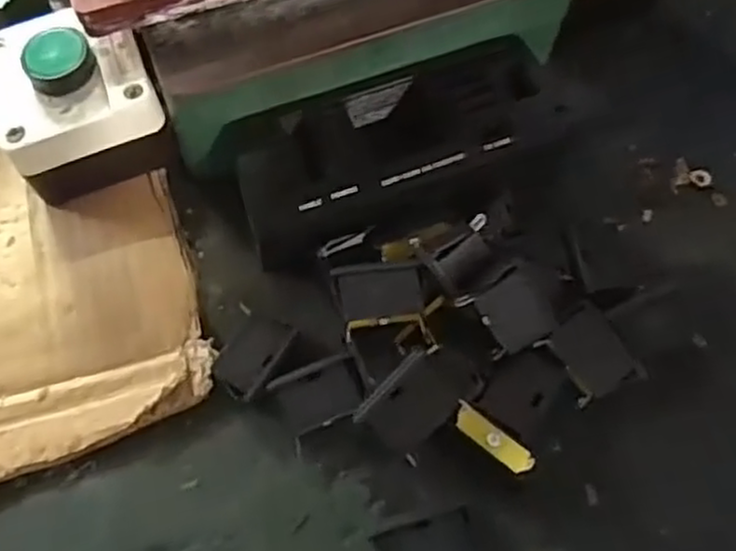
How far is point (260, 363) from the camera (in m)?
0.293
